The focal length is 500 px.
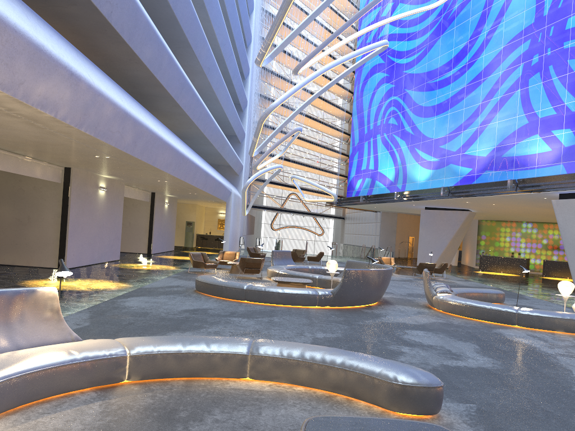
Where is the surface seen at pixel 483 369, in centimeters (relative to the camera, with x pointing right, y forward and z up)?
(281, 713, -197)

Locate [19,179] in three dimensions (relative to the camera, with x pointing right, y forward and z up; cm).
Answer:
(-901, 1676, 179)

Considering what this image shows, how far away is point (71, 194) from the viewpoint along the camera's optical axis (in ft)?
55.1

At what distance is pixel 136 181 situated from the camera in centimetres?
2100

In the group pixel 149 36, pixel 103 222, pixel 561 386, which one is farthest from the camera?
pixel 103 222

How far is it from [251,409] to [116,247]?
1818cm

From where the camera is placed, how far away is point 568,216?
68.5 feet

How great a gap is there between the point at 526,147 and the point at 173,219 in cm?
2079

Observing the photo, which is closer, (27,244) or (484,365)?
(484,365)

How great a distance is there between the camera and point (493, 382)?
6.50 m

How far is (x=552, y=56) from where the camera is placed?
2219 centimetres

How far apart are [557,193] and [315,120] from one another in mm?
35733

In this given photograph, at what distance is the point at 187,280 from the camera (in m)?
15.9

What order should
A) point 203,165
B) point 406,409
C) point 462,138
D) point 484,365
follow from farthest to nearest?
point 462,138
point 203,165
point 484,365
point 406,409

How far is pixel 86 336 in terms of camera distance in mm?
7453

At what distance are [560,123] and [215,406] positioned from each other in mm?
21740

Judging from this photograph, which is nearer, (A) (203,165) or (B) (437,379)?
(B) (437,379)

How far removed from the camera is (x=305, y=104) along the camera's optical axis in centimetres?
2899

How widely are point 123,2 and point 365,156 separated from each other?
30484 mm

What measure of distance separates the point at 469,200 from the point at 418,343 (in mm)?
20916

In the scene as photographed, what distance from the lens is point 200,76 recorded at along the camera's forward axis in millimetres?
24807

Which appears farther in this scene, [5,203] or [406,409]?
[5,203]

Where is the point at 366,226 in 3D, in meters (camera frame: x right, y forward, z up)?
(8.23, 51.56, 0.63)
